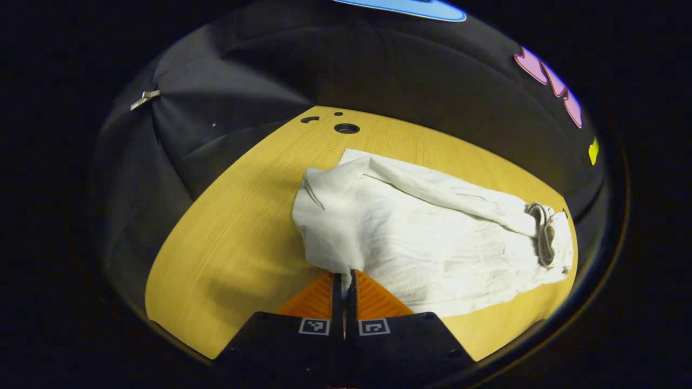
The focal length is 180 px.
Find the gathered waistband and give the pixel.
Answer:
(544,241)

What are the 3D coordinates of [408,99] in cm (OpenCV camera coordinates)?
(15.0, -26.2, 32.6)

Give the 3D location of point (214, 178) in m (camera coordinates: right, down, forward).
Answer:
(-0.449, -0.078, 0.471)

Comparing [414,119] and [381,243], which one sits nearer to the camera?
[381,243]

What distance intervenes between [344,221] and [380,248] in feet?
0.17

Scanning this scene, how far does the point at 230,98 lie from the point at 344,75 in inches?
12.60

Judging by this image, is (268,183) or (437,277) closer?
(437,277)

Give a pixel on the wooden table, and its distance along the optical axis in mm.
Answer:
(232, 216), 175 mm

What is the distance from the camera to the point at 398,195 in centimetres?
21.0

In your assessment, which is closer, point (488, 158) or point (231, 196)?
point (231, 196)

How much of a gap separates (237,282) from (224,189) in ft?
0.48

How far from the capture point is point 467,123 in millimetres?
313

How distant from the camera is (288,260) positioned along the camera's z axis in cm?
14.7

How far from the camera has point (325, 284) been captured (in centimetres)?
11.2

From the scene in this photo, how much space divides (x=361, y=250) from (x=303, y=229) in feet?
0.20

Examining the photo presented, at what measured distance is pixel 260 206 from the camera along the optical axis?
0.621ft

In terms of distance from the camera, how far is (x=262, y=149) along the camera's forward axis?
0.898 ft

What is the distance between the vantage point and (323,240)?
0.16m

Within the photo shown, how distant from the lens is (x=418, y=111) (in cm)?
34.7
